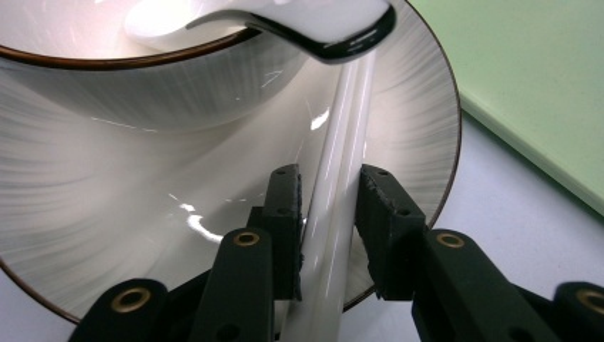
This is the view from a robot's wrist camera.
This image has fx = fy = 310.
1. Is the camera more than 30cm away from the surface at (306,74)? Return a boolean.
false
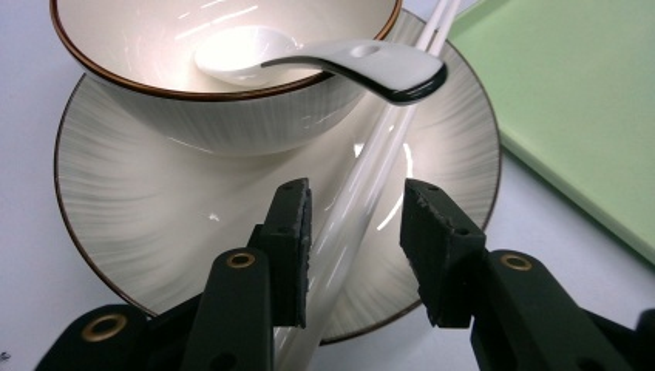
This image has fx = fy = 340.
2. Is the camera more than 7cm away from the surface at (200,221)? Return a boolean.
true
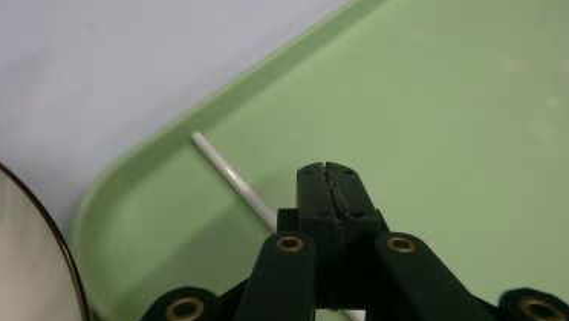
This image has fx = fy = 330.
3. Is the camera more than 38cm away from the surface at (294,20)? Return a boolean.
false
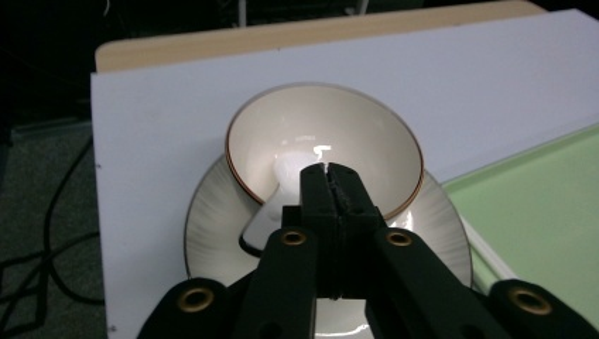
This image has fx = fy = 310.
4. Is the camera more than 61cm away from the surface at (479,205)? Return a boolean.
false
